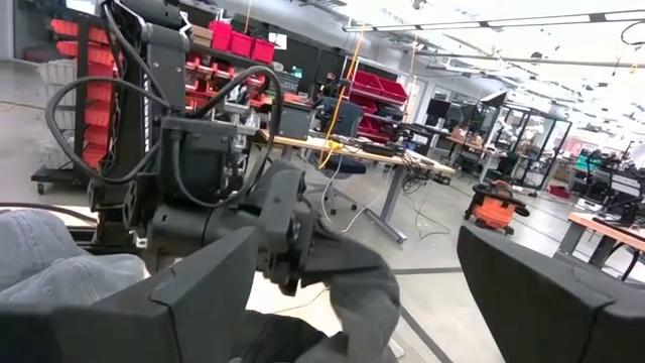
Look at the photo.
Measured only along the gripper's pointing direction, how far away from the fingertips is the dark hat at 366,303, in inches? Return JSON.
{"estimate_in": 4.8}

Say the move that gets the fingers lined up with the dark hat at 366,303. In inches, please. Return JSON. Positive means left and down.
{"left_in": -1.0, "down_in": 5.3}

